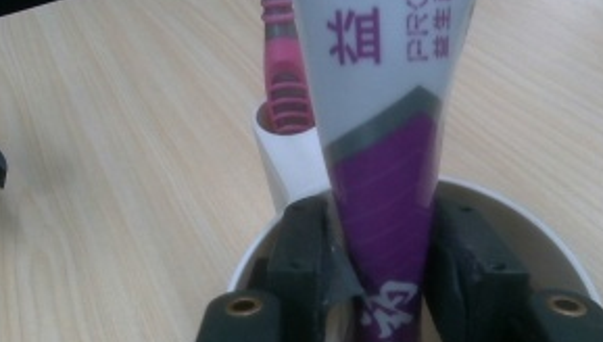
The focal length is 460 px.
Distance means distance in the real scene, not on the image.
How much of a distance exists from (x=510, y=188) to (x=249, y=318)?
0.203 metres

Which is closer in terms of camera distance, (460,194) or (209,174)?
(460,194)

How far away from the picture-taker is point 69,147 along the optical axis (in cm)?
28.7

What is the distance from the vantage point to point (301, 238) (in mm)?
78

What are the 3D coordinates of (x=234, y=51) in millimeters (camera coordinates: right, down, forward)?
(-48, -88, 347)

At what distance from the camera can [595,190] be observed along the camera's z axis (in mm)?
223

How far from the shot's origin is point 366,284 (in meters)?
0.075

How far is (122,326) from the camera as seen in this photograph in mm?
199

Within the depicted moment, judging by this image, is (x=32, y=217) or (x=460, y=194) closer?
(x=460, y=194)

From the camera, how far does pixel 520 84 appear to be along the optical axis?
0.949 feet

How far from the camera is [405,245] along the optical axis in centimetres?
7.1

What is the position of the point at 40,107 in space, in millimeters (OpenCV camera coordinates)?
(-174, -42, 320)

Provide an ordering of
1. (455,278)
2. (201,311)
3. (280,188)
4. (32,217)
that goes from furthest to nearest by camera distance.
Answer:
(32,217), (201,311), (280,188), (455,278)

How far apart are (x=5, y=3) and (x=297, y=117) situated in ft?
1.750

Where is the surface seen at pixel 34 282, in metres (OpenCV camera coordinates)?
(-0.126, 0.053, 0.220)

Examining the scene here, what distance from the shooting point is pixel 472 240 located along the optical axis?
0.074 metres

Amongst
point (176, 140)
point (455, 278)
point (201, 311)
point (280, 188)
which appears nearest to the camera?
point (455, 278)

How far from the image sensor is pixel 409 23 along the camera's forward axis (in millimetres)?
57

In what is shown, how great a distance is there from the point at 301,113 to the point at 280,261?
2.01 inches

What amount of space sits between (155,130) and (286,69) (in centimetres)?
19.6

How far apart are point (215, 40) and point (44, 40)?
141 mm

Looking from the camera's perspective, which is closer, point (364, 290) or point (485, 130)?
point (364, 290)
